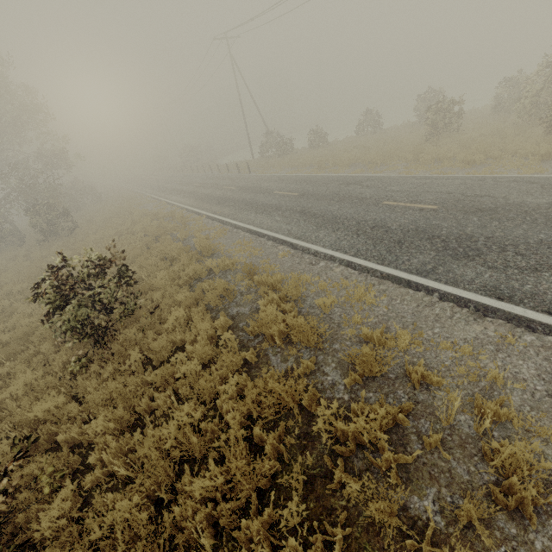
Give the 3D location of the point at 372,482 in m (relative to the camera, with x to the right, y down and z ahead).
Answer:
(1.18, 2.54, 3.40)

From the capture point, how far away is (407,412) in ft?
12.6

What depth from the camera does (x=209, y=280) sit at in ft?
28.2

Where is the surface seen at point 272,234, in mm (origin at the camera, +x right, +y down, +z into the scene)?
(-151, -1625, 10719)

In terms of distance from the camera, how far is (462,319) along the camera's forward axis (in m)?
5.04

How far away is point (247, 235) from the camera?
11.7 m

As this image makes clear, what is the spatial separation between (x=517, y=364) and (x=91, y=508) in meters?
6.42

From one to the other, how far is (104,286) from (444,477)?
278 inches

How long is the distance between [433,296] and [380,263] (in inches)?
63.8

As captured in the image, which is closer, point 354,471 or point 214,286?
point 354,471

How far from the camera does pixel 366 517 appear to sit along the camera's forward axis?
10.4ft

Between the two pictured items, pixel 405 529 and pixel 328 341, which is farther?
pixel 328 341

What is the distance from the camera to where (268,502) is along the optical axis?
138 inches

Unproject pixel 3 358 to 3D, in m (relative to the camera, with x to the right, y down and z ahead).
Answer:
(-7.09, 2.15, 7.19)

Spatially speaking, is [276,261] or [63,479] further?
[276,261]

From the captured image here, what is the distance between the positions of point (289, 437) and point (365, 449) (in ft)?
3.51

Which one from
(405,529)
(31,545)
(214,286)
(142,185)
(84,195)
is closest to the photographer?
(405,529)

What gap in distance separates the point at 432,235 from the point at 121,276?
835 cm

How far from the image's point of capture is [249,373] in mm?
5406

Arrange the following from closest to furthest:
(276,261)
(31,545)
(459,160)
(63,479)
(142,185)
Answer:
(31,545), (63,479), (276,261), (459,160), (142,185)

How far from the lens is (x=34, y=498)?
12.9 feet

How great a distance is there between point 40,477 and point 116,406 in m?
1.30
